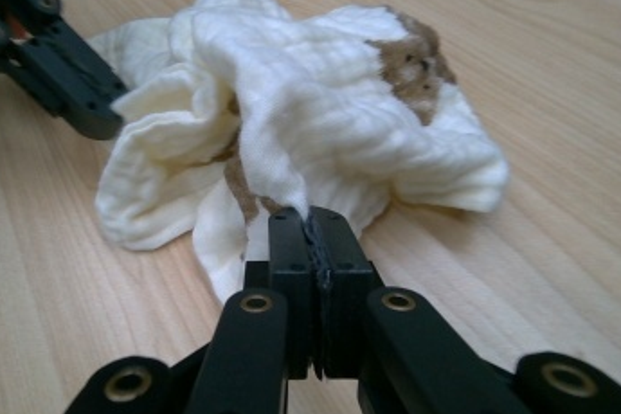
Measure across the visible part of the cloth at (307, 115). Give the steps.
Physical size: about 12.5 cm
Opposite edges: (99, 186), (447, 68)
Size in pixels = sqrt((447 - 99)^2 + (186 - 68)^2) = 367 px
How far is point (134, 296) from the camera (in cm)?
14.4
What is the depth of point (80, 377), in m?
0.132
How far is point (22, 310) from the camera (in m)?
0.148
